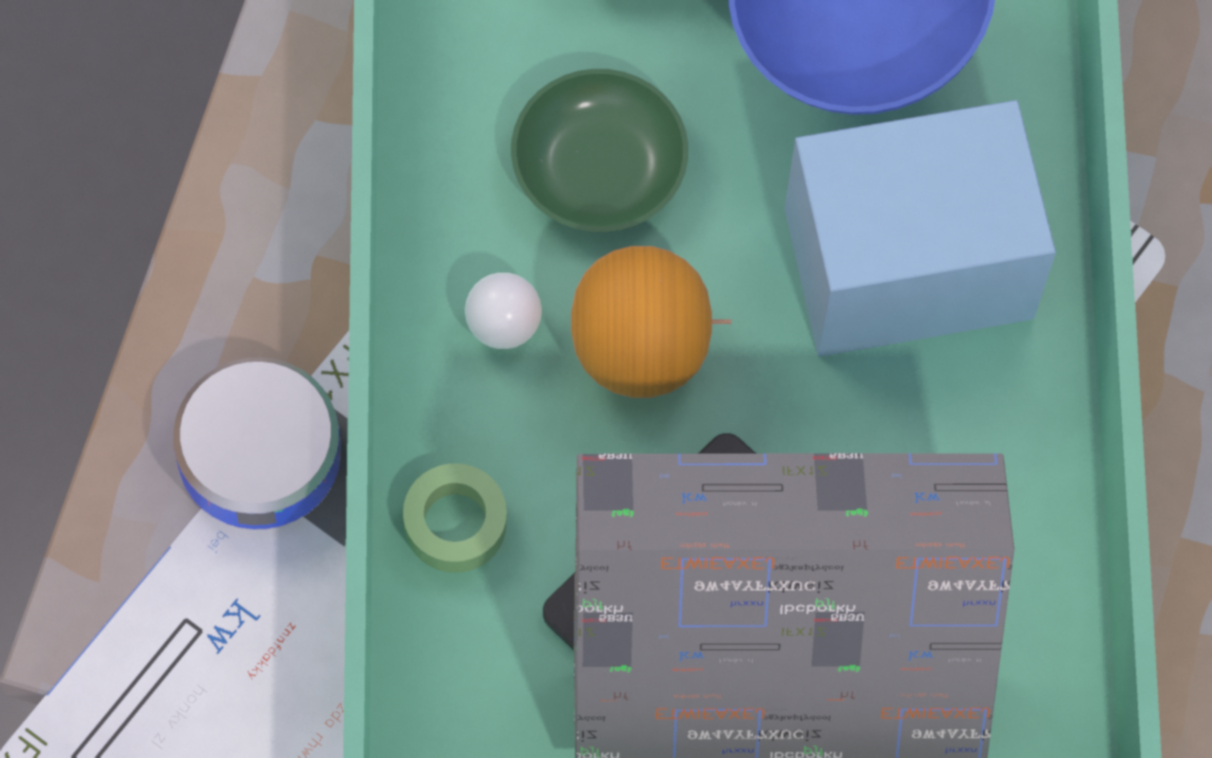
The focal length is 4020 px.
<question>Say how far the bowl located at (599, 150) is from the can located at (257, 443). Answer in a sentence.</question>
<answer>The distance from the bowl located at (599, 150) to the can located at (257, 443) is 0.25m.</answer>
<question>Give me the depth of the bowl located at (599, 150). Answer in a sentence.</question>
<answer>Looking through the camera, the bowl located at (599, 150) is about 2.15m away.</answer>
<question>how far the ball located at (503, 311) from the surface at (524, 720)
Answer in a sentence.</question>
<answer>The ball located at (503, 311) and the surface at (524, 720) sit about 0.21m from each other.</answer>
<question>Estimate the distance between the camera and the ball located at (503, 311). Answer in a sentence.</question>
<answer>The depth of the ball located at (503, 311) is 2.08m.</answer>
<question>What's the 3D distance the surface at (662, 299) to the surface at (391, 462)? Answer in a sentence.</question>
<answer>The real-world distance between the surface at (662, 299) and the surface at (391, 462) is approximately 0.17m.</answer>
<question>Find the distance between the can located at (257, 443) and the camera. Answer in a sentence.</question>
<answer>From the viewpoint of this photo, the can located at (257, 443) is 2.06m away.</answer>
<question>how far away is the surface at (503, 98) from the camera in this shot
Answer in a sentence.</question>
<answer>From the viewpoint of this photo, the surface at (503, 98) is 2.16m away.</answer>
